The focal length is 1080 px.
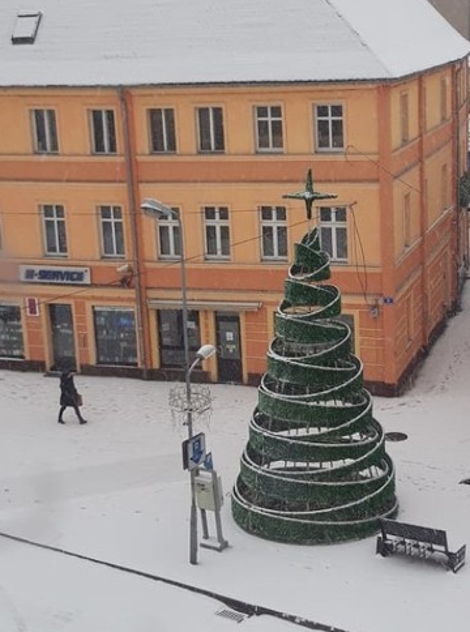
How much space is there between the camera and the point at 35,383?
27288 millimetres

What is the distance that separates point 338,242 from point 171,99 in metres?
5.19

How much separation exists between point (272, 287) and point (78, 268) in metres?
5.07

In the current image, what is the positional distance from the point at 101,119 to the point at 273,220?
4.93 meters

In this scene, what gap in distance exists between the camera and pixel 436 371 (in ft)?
87.2

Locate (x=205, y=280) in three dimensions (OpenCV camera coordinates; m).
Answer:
(-0.70, -0.87, 26.08)

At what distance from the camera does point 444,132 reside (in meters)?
31.2

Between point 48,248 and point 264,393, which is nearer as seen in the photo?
point 264,393

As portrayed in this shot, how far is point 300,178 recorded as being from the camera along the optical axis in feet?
81.3

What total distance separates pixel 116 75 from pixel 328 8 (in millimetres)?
5282

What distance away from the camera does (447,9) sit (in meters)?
52.0

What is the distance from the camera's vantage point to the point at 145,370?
1068 inches

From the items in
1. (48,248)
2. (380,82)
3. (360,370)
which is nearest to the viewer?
(360,370)

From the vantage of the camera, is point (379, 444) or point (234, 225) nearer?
point (379, 444)

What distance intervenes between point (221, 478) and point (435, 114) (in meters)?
14.0

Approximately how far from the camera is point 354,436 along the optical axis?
17.9m

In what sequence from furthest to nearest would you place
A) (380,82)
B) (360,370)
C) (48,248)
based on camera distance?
(48,248)
(380,82)
(360,370)

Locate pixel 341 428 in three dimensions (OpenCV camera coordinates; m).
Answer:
(1.74, 1.84, 17.58)

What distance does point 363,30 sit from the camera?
24228 millimetres

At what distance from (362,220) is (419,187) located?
12.5 feet

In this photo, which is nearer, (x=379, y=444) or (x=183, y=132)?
(x=379, y=444)

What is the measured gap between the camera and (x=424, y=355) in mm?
27798

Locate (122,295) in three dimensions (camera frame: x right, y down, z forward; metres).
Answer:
(-2.77, -0.51, 26.88)
